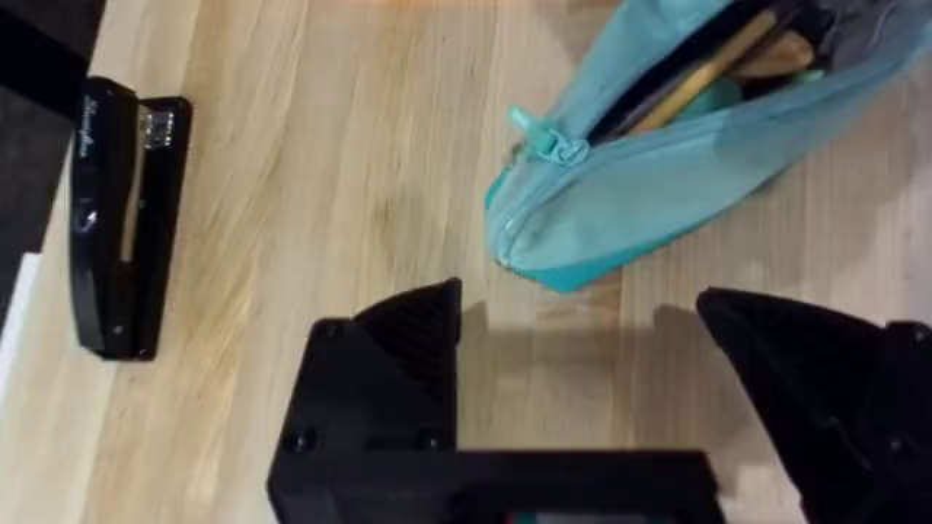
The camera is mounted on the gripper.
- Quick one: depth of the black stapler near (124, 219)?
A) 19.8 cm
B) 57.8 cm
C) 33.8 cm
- C) 33.8 cm
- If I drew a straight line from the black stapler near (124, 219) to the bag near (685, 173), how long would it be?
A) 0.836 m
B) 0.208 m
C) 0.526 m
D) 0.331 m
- D) 0.331 m
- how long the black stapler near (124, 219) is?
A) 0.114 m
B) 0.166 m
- B) 0.166 m
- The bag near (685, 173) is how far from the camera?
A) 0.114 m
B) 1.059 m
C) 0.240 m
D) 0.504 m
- C) 0.240 m
